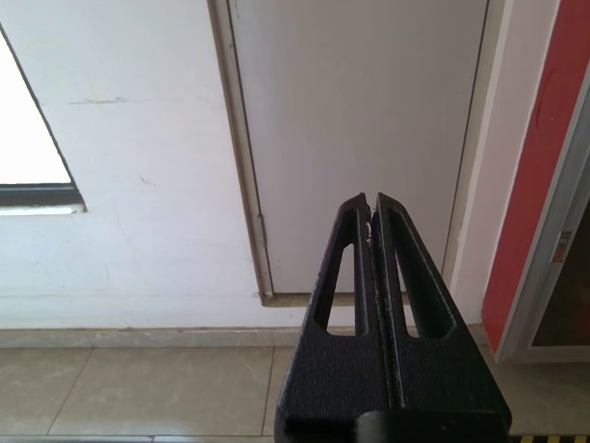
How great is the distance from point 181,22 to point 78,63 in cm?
23.5

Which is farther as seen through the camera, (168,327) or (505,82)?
(168,327)

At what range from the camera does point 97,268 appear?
1.25 metres

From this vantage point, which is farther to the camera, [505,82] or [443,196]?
[443,196]

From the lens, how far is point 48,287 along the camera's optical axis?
131.6cm

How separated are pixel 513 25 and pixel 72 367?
1495mm

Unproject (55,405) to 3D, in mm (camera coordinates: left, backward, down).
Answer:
(686, -1293, 530)

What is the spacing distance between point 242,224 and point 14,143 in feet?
1.95

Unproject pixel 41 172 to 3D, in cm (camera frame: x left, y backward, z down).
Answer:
(65.4, -117.3, -12.5)

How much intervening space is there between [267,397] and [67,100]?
90.6 centimetres

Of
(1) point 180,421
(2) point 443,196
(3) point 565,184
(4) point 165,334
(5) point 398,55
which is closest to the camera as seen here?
(3) point 565,184

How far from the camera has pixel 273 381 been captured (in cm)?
128.2

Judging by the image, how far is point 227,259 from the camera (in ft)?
3.92

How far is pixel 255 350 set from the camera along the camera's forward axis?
4.480 ft

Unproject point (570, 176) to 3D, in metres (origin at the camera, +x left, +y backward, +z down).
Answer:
(-0.507, -0.760, -0.083)

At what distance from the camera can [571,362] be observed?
1.19 metres

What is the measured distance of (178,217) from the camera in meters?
1.12

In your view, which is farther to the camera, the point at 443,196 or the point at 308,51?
the point at 443,196

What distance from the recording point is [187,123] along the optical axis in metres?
0.96

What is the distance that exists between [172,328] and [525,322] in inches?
40.17

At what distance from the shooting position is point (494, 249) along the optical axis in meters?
1.10

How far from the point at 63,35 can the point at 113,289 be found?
71.0cm

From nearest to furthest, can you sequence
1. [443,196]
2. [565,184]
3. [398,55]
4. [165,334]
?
[565,184]
[398,55]
[443,196]
[165,334]
